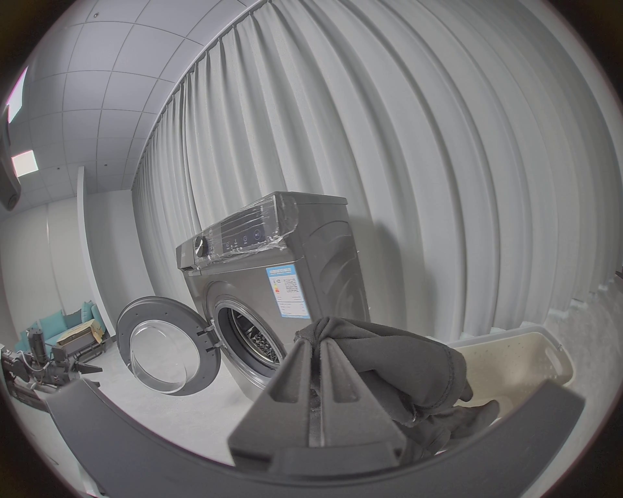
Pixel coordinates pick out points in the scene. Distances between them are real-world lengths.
**Question:** How far is the spot at pixel [367, 128] from the spot at pixel [200, 164]?
**Answer:** About 1.281 m.

**Question:** Which has the larger depth value, the spot at pixel [157, 228] or the spot at pixel [200, 145]?
**Answer:** The farther one is the spot at pixel [157, 228].

**Question:** The spot at pixel [200, 145] to the spot at pixel [391, 241], how far?
**Answer:** The distance is about 1.577 m.

**Question:** Out of the spot at pixel [367, 128] and the spot at pixel [175, 141], which is closer in?
**Answer:** The nearer one is the spot at pixel [367, 128].

